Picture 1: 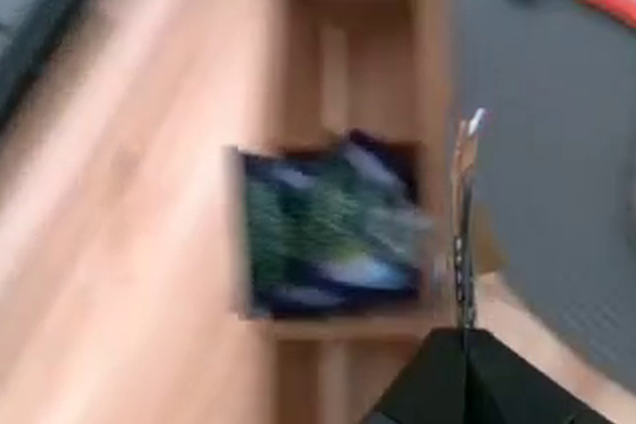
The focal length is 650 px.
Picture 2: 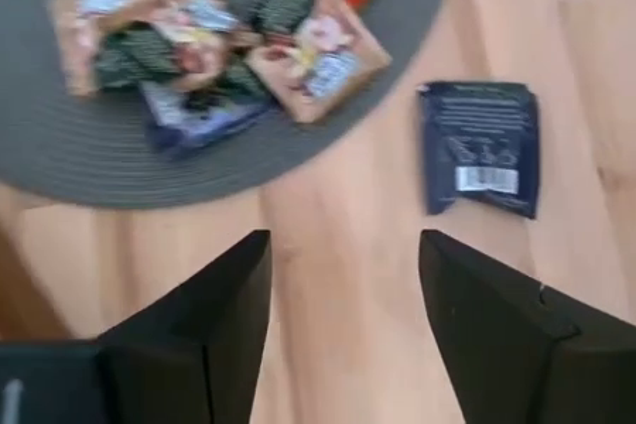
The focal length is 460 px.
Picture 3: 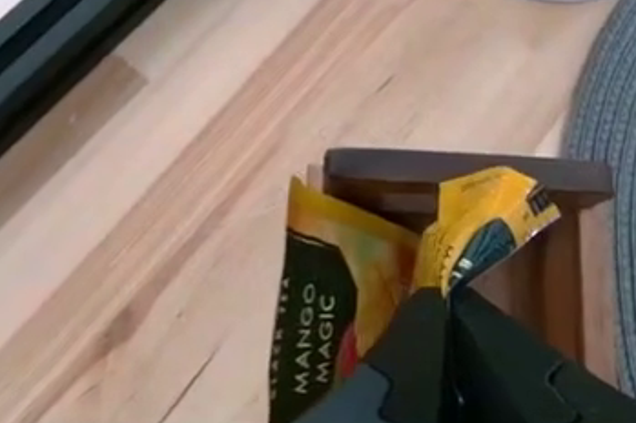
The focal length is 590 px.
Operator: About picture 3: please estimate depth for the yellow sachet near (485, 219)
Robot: 102 millimetres from the camera.
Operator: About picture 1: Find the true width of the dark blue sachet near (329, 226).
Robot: I'd estimate 48 millimetres.
